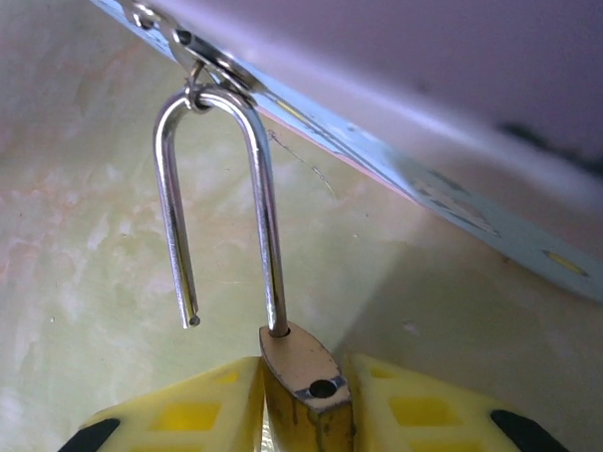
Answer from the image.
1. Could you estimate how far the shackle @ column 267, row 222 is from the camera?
~81 mm.
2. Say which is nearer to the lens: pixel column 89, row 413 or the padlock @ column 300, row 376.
The padlock @ column 300, row 376.
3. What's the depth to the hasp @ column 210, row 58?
~68 mm.
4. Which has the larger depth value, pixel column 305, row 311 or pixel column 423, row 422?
Pixel column 305, row 311.
